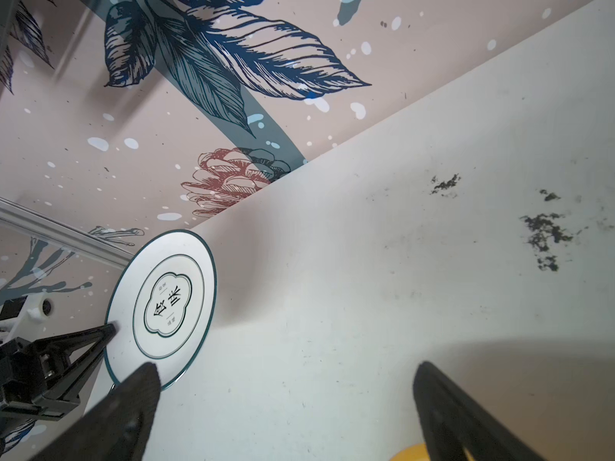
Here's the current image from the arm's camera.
Sideways, where's the top plate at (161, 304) compared to the fingertips? Answer in centimetres. left 15.3
how far in front of the tool tip is the top plate, along the approach
Answer in centimetres. 18.7
